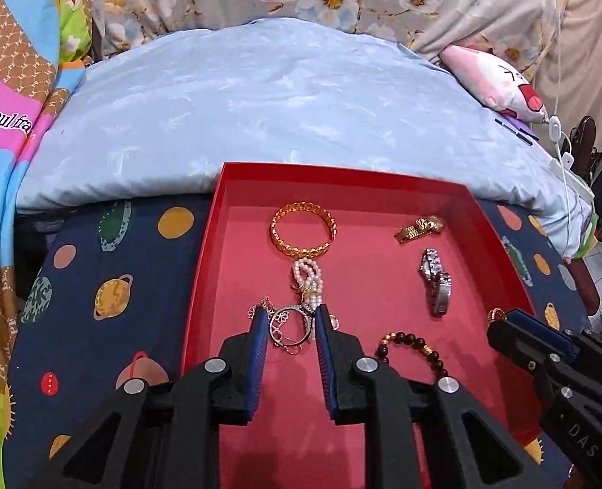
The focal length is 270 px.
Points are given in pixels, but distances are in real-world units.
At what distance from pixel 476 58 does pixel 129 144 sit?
1038 mm

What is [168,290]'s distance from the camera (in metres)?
0.185

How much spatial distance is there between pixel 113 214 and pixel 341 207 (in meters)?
0.227

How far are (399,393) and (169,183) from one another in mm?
235

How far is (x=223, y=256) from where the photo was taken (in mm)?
209

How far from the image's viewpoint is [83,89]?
1.163 ft

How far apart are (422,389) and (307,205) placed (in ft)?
0.641

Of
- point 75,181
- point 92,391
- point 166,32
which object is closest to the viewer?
point 92,391

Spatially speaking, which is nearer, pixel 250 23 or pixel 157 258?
pixel 157 258

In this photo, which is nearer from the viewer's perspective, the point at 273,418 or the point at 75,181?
the point at 273,418

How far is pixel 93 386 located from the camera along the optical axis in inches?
4.99

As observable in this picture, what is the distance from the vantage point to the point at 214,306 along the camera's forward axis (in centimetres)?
18.1

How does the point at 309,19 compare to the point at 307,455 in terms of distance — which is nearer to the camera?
the point at 307,455

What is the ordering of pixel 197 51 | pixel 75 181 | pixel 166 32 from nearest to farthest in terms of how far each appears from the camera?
pixel 75 181 < pixel 197 51 < pixel 166 32

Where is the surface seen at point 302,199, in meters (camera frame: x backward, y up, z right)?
(-0.243, 0.041, 0.002)

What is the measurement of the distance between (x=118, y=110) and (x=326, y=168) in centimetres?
30.9

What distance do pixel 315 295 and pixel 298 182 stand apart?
100 mm

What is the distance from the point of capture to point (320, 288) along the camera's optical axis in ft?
0.643

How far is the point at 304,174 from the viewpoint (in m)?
0.225

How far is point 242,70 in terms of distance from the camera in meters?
0.422

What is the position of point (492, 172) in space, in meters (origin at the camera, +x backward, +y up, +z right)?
(-0.312, 0.103, 0.278)

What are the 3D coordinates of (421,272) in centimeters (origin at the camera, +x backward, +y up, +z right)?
(-22.3, -2.5, 10.7)

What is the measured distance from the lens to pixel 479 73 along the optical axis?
2.029 feet
